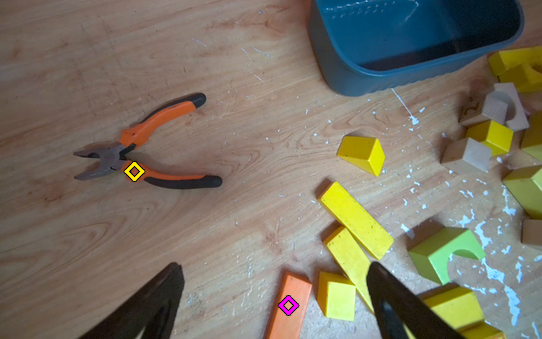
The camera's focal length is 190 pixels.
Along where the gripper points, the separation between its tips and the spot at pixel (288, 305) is fifty-two millimetres.
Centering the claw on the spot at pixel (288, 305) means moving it sixteen millimetres to the right and one hundred twenty-three millimetres down.
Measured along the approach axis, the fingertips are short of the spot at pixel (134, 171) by one hundred nineteen millimetres.
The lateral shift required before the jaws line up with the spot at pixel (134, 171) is one hundred fifty-two millimetres to the left.
